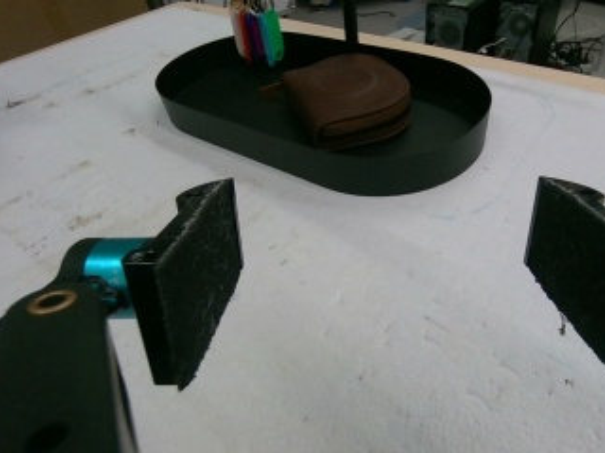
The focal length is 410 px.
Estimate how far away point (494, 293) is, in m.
0.203
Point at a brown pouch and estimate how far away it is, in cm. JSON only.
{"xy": [346, 91], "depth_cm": 30.6}
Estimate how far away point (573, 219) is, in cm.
9.2
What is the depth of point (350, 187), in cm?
26.3
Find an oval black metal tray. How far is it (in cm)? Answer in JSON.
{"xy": [208, 82], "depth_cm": 41.0}
